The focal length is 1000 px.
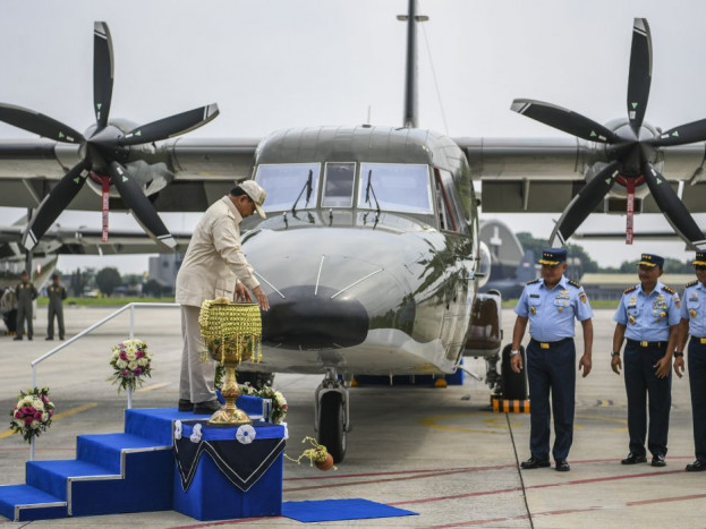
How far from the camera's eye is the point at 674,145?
13.5 meters

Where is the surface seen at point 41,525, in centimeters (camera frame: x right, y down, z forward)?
(-184, 154, 589)

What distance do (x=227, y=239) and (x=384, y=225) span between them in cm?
245

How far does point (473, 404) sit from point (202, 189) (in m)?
6.33

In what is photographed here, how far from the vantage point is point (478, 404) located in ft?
43.2

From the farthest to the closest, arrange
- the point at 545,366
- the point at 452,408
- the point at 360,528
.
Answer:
the point at 452,408, the point at 545,366, the point at 360,528

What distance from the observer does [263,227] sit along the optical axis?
888 cm

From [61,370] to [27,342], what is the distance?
832cm

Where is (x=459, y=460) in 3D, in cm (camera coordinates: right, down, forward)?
(91, 168, 850)

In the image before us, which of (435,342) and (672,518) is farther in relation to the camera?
(435,342)

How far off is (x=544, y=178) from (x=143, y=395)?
6.67 meters

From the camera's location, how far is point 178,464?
247 inches

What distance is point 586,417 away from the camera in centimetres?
1179

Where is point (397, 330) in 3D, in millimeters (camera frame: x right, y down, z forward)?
(337, 500, 7574)

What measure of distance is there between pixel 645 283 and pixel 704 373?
0.88m

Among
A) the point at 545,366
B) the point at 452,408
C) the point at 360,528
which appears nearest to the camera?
the point at 360,528

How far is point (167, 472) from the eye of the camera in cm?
642

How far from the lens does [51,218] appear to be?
14.3 meters

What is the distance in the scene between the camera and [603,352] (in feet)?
80.2

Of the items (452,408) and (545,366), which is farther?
(452,408)

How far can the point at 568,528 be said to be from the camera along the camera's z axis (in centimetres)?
582

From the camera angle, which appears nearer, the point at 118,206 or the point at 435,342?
the point at 435,342

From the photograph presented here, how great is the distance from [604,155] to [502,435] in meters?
5.27
